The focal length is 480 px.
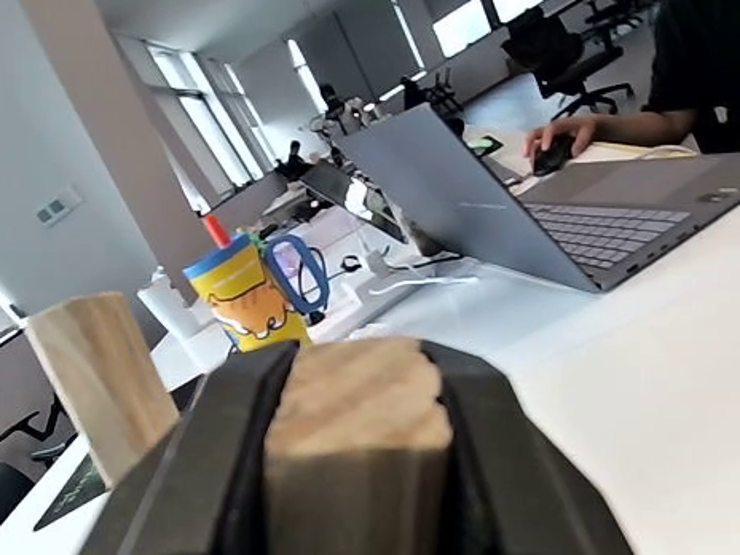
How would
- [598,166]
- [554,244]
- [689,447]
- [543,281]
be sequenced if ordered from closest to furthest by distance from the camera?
[689,447], [554,244], [543,281], [598,166]

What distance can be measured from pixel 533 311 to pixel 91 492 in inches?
24.92

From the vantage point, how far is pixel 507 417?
0.067 m

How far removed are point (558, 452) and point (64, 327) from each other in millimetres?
136

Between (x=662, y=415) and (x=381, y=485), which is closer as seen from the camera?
(x=381, y=485)

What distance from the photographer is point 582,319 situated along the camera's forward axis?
427 millimetres

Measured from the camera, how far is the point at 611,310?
41.8 centimetres

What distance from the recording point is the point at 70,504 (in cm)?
62.8

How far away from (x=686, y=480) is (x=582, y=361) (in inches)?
5.19

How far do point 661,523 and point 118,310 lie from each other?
26.7 cm

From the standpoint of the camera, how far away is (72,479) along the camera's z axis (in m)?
0.714

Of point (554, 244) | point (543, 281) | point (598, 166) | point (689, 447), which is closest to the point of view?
point (689, 447)

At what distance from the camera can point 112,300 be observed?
14.9 centimetres

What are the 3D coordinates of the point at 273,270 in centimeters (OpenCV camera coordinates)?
(-10.9, -0.8, 54.6)

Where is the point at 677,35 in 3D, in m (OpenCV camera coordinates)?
(0.517, -0.403, 0.904)

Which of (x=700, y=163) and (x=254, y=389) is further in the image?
(x=700, y=163)

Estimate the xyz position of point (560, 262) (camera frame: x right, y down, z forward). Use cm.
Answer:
(16.9, -1.2, 44.7)

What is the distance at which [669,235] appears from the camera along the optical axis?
1.517 feet

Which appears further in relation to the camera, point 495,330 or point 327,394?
point 495,330

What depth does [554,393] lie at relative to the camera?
0.360m

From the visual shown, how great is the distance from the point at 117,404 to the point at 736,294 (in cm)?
40.6

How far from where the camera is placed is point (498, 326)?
0.485 metres
